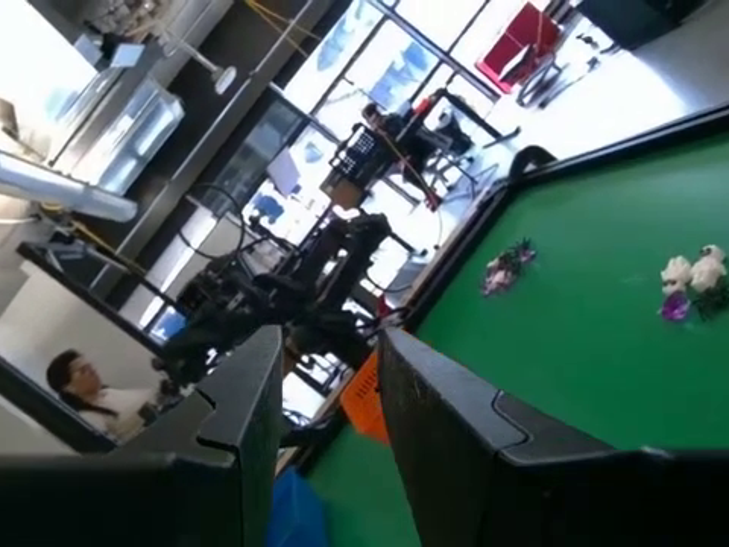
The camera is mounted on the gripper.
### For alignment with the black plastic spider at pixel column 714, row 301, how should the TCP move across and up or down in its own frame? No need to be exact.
It's 26 cm right and 7 cm down.

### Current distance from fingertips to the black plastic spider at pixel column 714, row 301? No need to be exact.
The gap is 34 cm.

